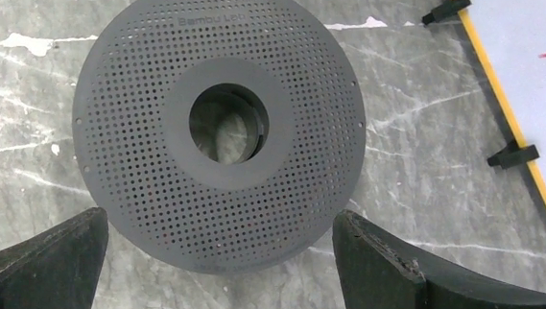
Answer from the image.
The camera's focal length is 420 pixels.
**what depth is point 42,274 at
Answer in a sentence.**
In camera coordinates, point 42,274 has a depth of 0.094m.

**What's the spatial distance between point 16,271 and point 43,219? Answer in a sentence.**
The actual distance between point 16,271 and point 43,219 is close to 0.243m.

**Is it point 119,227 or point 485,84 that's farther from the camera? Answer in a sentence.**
Of point 119,227 and point 485,84, the more distant from the viewpoint is point 485,84.

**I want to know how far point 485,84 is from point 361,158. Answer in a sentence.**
As the crow flies, point 485,84 to point 361,158 is 0.204m.

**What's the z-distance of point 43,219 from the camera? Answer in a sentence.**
The image puts point 43,219 at a depth of 0.295m.

